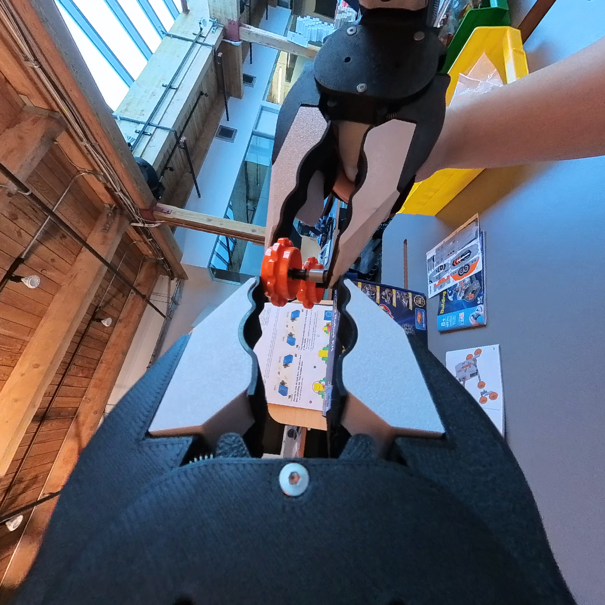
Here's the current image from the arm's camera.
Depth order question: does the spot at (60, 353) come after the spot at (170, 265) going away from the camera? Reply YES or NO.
NO
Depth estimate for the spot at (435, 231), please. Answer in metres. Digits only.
0.65
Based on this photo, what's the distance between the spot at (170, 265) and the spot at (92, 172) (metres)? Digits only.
2.02
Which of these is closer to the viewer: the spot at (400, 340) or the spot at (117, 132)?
spot at (400, 340)
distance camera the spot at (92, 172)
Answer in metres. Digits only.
2.73
